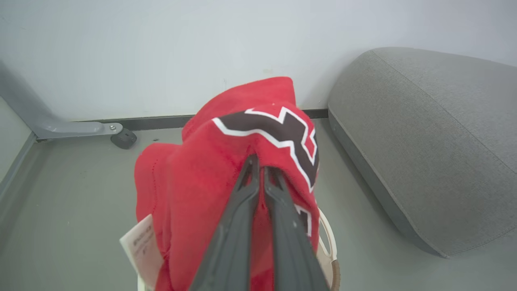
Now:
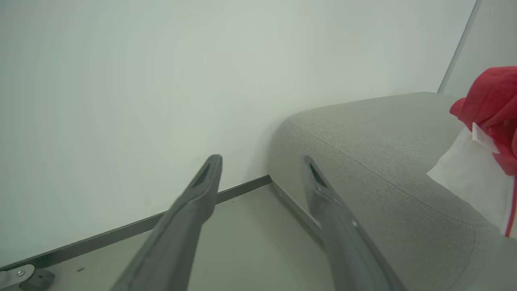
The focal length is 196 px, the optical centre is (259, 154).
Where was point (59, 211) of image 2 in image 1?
[148, 84]
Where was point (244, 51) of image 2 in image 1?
out of view
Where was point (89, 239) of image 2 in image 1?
[164, 118]
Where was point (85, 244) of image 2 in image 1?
[160, 121]
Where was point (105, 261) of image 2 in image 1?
[174, 139]
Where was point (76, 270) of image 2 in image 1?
[152, 140]
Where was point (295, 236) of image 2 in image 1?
[337, 170]
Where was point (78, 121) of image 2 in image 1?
out of view
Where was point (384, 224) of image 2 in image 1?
[446, 171]
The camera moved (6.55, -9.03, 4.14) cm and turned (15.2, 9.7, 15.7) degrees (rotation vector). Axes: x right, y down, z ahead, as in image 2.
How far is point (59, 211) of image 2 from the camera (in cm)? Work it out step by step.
In image 1: (148, 84)
Lens distortion: too large to triangulate
Depth ≈ 43.0 cm
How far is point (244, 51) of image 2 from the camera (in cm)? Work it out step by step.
In image 1: out of view, so can't triangulate
Depth ≈ 49.6 cm
